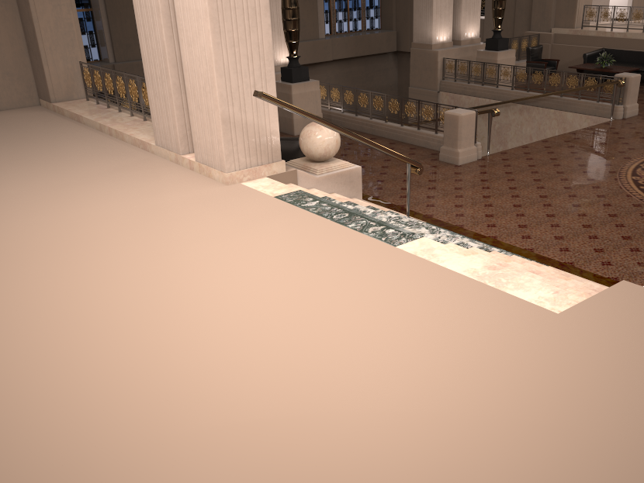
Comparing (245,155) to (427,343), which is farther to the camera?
(245,155)

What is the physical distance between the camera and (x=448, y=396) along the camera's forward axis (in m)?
3.57

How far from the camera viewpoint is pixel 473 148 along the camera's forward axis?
37.0 ft

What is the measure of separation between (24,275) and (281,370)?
2566 mm

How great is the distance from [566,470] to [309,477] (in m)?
1.16

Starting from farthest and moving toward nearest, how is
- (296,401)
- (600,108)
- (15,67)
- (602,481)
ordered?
1. (600,108)
2. (15,67)
3. (296,401)
4. (602,481)

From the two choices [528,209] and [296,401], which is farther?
[528,209]

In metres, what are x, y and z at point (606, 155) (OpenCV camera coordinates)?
(4.73, -1.43, 11.34)

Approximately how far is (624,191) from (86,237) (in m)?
7.27

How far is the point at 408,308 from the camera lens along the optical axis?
14.8 ft

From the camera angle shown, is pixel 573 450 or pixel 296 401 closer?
pixel 573 450

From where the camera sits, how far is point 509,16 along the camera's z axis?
69.3ft

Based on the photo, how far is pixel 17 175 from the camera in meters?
8.06

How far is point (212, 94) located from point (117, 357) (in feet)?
12.1

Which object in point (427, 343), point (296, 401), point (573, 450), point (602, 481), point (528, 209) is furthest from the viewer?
point (528, 209)

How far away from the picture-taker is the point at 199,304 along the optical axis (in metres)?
4.74

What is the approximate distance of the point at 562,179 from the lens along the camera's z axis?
1022 centimetres

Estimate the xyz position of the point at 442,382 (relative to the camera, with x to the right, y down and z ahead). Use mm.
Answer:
(664, 776, 3689)

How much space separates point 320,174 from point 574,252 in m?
3.06

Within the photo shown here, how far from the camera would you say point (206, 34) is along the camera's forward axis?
6858 millimetres

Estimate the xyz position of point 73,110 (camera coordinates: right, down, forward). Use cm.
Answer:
(-385, -201, 1097)

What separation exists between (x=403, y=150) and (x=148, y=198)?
6.17 m

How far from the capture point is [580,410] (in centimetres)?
339
